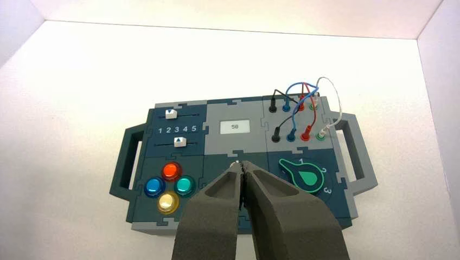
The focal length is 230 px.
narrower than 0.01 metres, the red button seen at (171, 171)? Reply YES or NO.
NO
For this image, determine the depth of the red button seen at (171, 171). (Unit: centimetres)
~34.9 centimetres
